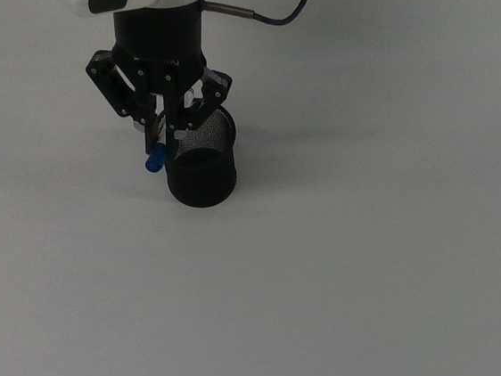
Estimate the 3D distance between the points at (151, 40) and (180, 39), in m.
0.024
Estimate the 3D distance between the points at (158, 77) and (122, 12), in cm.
7.8
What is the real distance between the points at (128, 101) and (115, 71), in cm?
3.3
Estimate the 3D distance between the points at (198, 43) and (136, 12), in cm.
6.6
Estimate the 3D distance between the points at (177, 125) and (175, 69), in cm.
6.1
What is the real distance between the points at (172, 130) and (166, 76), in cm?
6.8
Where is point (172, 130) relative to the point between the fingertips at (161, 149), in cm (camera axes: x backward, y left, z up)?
3.4, -1.6, 1.4
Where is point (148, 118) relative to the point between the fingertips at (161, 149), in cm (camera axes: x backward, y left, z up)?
3.7, 0.6, 2.5
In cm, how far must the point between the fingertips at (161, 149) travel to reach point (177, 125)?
5.0
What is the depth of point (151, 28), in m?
0.654
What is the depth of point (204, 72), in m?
0.716
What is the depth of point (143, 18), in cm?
64.7
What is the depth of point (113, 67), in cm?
72.7
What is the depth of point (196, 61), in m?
0.703
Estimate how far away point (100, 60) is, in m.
0.724
